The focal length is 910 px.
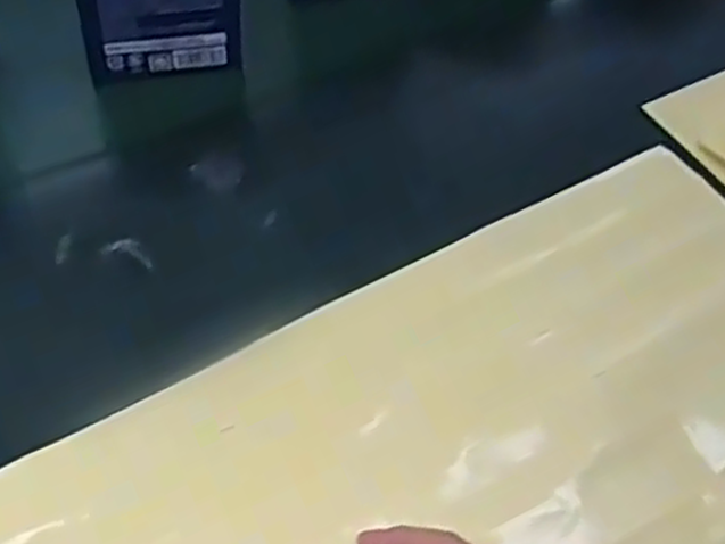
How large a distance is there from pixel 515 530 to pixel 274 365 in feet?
0.36

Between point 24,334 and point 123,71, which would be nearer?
point 123,71

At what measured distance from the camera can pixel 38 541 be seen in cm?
34.0

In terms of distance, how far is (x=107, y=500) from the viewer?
0.35m

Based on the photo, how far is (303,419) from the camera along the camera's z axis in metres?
0.36

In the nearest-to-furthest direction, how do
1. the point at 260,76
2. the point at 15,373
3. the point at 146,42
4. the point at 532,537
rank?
1. the point at 532,537
2. the point at 146,42
3. the point at 15,373
4. the point at 260,76

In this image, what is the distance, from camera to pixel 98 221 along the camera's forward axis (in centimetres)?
52.5

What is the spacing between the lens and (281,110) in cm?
60.3

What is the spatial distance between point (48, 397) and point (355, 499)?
9.78 inches

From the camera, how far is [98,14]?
1.421ft

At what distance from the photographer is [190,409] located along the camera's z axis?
363 millimetres

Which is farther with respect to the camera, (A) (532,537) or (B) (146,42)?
(B) (146,42)

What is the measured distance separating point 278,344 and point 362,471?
0.195 feet

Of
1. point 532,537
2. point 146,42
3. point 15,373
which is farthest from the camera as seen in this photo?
point 15,373

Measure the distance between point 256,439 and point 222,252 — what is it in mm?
190

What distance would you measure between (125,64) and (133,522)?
0.23m

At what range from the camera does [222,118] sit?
50.1cm

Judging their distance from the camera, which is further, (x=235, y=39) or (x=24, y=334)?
(x=24, y=334)

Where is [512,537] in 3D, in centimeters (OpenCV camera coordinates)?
(5.4, 9.7, 34.3)

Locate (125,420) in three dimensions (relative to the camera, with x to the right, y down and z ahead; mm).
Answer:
(-95, 59, 360)

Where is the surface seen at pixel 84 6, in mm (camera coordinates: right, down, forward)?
(-136, -130, 429)

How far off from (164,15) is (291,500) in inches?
9.48

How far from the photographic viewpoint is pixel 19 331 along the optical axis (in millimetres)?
522
